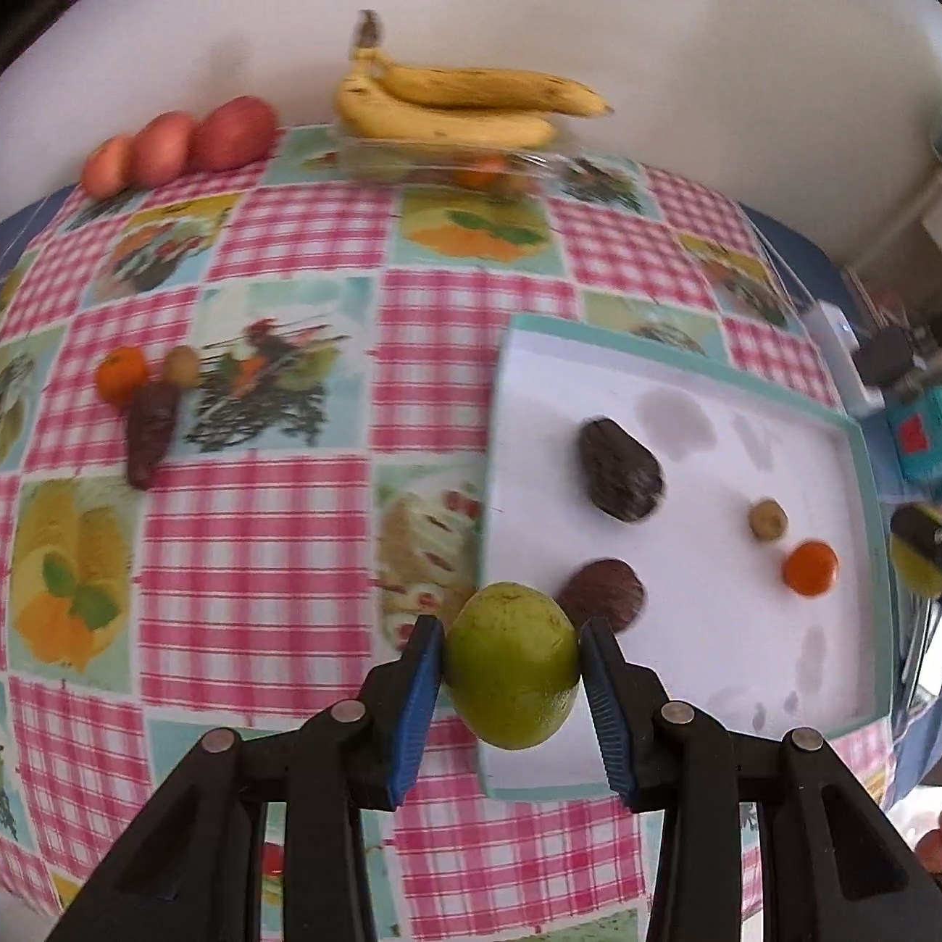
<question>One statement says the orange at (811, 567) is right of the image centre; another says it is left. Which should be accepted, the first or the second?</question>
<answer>the first</answer>
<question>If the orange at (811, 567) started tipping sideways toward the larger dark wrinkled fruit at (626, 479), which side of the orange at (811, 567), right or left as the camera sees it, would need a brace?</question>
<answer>left</answer>
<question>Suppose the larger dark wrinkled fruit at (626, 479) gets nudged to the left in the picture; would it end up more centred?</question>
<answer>yes</answer>
